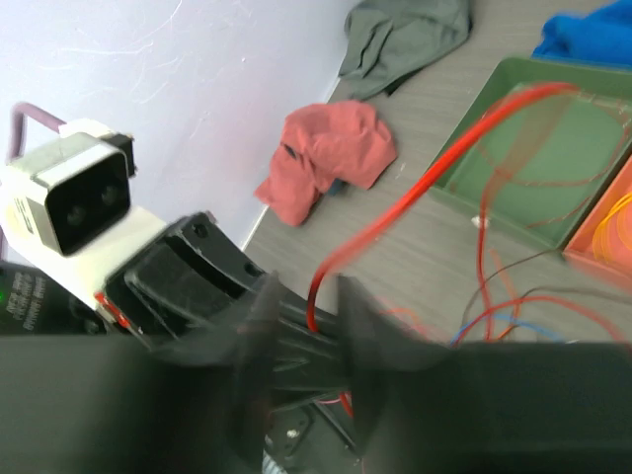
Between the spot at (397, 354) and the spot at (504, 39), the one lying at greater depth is the spot at (504, 39).
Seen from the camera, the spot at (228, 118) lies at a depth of 72 cm.
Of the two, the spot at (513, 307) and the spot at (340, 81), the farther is the spot at (340, 81).
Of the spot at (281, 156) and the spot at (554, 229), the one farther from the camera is the spot at (281, 156).
